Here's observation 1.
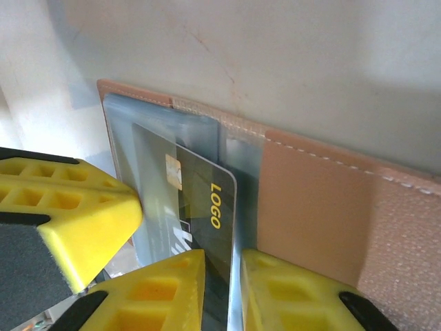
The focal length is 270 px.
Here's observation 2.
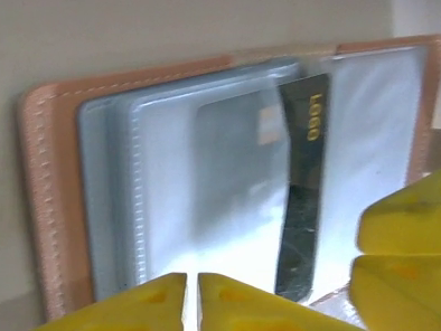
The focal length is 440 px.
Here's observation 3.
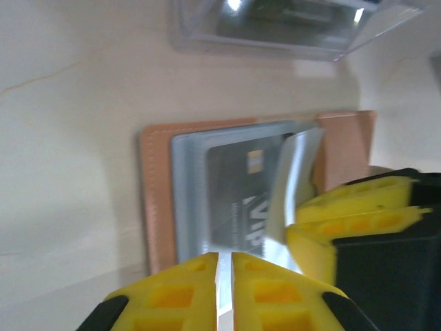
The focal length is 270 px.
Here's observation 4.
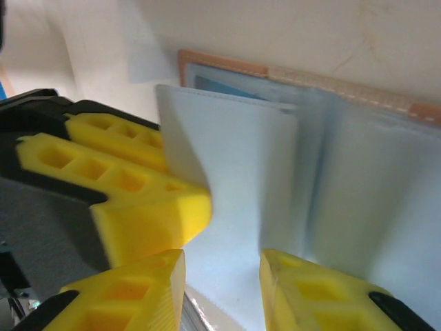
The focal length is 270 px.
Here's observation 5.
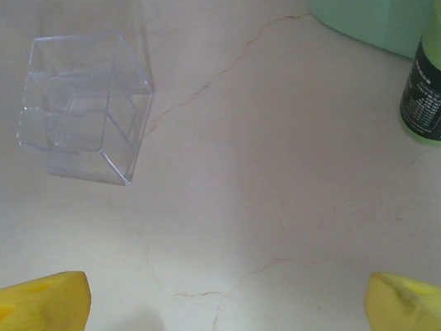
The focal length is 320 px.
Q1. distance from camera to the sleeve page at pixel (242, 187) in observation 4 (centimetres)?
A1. 9

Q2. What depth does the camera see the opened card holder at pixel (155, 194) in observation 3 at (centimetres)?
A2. 12

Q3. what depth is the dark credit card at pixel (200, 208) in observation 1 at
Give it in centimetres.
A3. 9

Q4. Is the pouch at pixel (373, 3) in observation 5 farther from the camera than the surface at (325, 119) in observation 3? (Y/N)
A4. Y

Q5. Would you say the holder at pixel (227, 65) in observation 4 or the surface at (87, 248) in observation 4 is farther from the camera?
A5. holder at pixel (227, 65) in observation 4

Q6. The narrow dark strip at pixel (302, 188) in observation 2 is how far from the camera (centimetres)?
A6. 15

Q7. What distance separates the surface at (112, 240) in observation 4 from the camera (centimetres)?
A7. 8

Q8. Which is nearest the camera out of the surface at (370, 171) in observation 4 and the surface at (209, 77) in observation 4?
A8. surface at (370, 171) in observation 4

